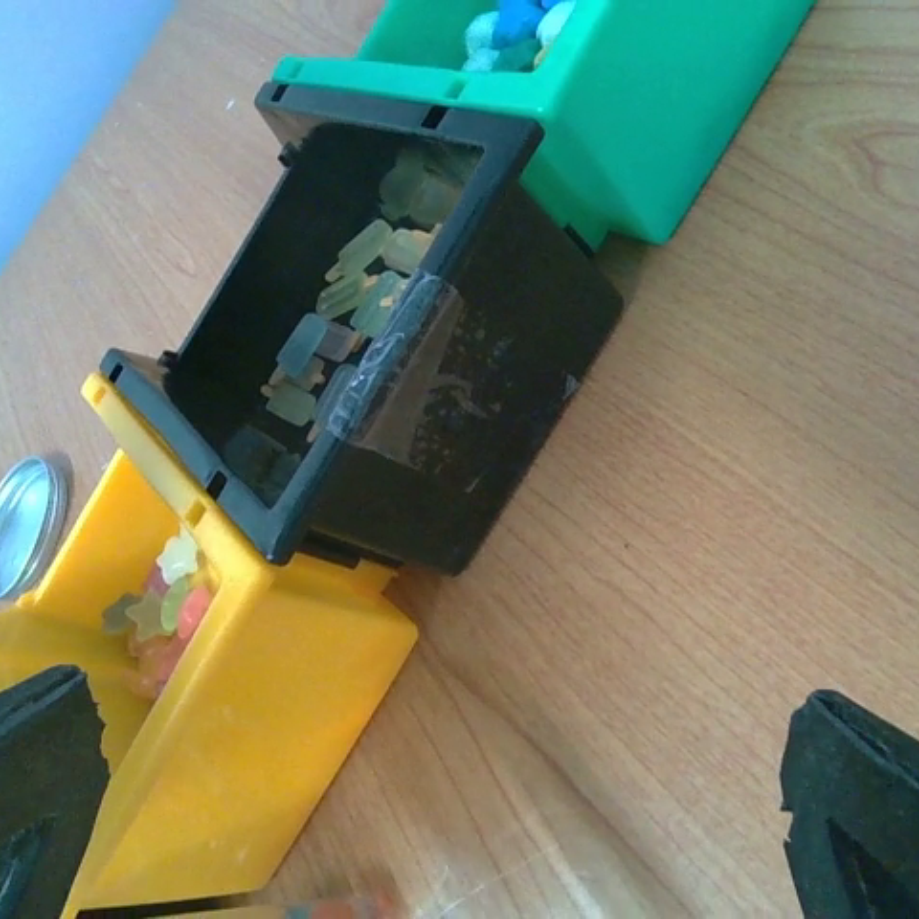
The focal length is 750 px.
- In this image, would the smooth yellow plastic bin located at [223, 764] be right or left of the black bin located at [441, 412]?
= left
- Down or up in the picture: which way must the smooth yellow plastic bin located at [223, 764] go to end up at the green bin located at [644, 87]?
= up
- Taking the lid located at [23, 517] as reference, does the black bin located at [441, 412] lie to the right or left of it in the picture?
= right
